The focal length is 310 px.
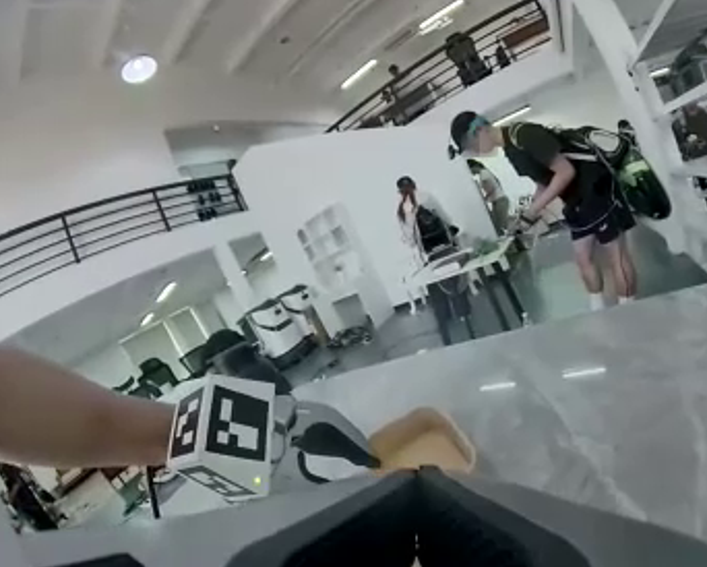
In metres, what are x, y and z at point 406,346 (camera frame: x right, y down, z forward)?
(0.513, 0.627, 3.020)

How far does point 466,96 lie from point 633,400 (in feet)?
17.560

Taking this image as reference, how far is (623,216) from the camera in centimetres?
120.4

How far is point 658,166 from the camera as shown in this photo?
1650mm

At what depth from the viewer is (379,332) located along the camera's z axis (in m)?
4.069

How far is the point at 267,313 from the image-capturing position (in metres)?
4.800

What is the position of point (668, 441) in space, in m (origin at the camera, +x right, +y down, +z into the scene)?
(0.282, 0.142, 0.171)

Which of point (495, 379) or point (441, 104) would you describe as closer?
point (495, 379)

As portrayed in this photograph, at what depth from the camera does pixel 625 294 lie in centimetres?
130.6

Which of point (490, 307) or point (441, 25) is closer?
point (490, 307)

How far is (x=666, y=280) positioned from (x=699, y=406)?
227.4 cm

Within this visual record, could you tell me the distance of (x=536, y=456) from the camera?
0.264 meters

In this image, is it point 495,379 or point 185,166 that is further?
point 185,166

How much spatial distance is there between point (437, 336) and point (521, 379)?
2.494 metres

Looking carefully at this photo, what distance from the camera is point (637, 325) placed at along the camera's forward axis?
345mm

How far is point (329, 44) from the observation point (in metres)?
6.549

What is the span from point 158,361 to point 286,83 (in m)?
7.085

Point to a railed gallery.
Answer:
(69, 249)
